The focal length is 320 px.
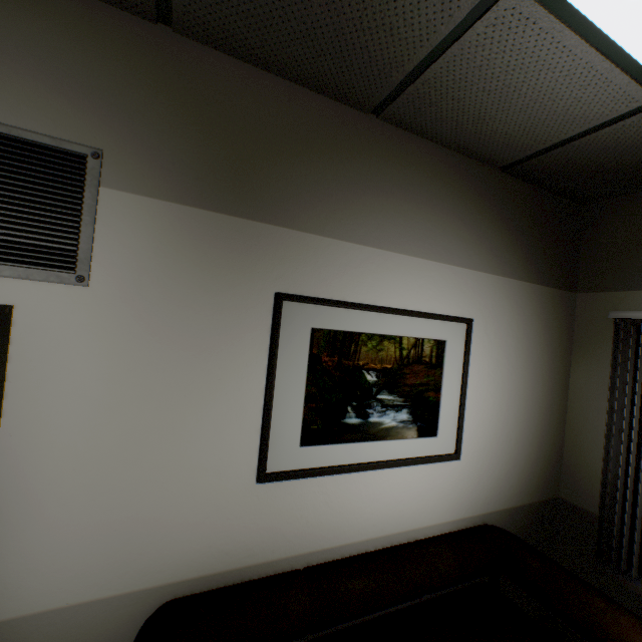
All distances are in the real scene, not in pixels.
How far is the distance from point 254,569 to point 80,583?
2.27 ft

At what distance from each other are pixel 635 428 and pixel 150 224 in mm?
3070

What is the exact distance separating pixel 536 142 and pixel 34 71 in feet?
7.61

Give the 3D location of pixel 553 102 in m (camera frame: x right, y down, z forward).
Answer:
(1.08, -1.01, 1.49)

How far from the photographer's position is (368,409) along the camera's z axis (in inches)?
68.7

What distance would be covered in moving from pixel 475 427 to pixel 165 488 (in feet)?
6.03

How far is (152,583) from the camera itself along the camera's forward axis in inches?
52.7

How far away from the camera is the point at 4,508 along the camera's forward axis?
1.14 metres

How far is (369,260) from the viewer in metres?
1.73

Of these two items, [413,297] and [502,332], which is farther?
[502,332]

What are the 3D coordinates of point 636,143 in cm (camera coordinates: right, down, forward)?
(169, -95, 172)

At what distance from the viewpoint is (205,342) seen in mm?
1398

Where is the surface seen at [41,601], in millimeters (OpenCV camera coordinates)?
(-1033, 1037, 1188)

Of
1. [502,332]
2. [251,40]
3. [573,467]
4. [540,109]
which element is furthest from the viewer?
[573,467]

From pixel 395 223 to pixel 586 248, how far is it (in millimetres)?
1796

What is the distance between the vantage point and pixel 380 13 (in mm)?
1151

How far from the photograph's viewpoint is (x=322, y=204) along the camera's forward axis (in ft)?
5.28

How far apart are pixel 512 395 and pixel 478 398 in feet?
1.08

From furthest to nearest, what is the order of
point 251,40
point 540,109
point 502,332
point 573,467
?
point 573,467, point 502,332, point 540,109, point 251,40

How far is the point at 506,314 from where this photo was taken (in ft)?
7.22

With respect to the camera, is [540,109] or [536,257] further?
[536,257]

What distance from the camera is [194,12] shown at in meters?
1.22

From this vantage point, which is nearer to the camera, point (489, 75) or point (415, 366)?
point (489, 75)
